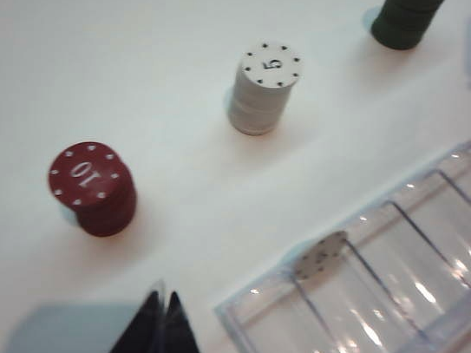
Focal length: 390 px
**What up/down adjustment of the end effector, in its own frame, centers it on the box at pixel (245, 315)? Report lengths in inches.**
For the arm to point straight at the box at pixel (245, 315), its up/down shift in gripper coordinates is 4.4 inches down.

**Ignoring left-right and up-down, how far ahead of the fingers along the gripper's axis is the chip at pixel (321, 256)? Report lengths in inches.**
About 4.0 inches.

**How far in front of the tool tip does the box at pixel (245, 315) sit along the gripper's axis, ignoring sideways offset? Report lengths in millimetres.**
86 millimetres more.

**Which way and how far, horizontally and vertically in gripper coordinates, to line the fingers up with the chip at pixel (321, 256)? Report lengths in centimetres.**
It's 7.6 centimetres to the right and 8.0 centimetres down.

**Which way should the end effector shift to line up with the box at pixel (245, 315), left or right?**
The box at pixel (245, 315)? right.

